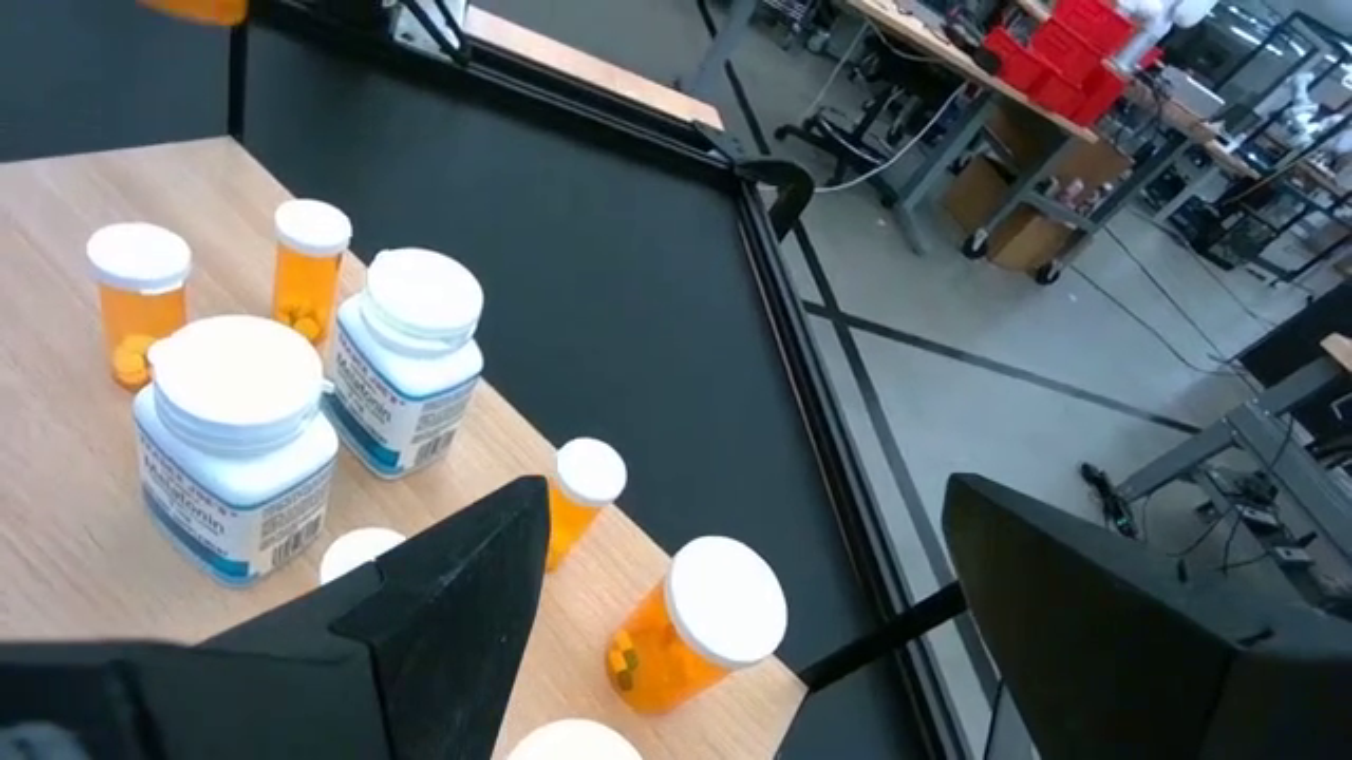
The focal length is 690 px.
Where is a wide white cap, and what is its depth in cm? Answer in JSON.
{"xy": [311, 222], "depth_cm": 26.1}
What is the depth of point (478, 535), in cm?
8.2
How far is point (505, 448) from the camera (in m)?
0.312
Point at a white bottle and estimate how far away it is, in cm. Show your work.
Location: (406, 349)
Opposite edges: (335, 357), (480, 371)
Size in the image = √((480 − 335)² + (371 − 357)²) = 146 px
True size ≈ 5.3 cm
Depth = focal length × true size ÷ size in the image = 690 × 5.3 ÷ 146 = 25.0 cm
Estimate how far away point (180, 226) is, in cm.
30.6
